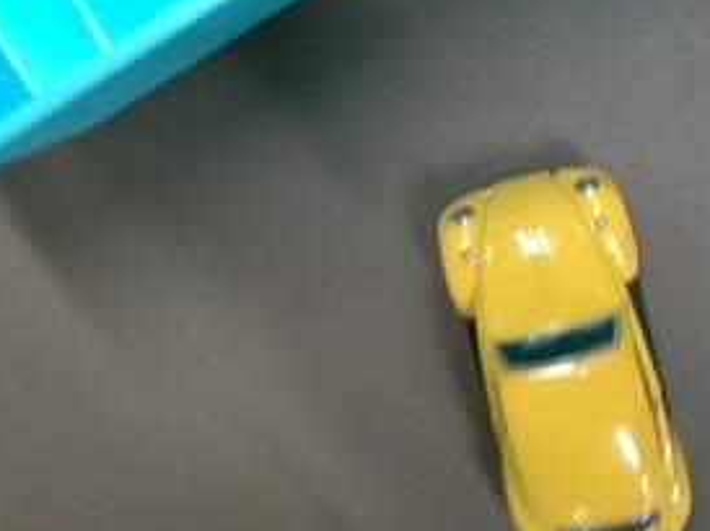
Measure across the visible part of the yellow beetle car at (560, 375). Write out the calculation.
Actual size ≈ 4.0 cm
Edge pixels: (487, 394), (653, 353)
Size in pixels = sqrt((653 - 487)^2 + (394 - 353)^2) = 171 px
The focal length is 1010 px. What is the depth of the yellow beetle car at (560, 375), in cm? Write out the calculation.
Distance from the camera = focal length * actual size / size in pixels = 1010 * 4.0 / 171 = 23.6 cm
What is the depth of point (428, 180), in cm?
25.6
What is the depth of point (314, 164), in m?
0.26
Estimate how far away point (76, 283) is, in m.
0.27
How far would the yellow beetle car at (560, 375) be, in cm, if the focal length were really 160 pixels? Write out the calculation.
Distance from the camera = focal length * actual size / size in pixels = 160 * 4.0 / 171 = 3.7 cm
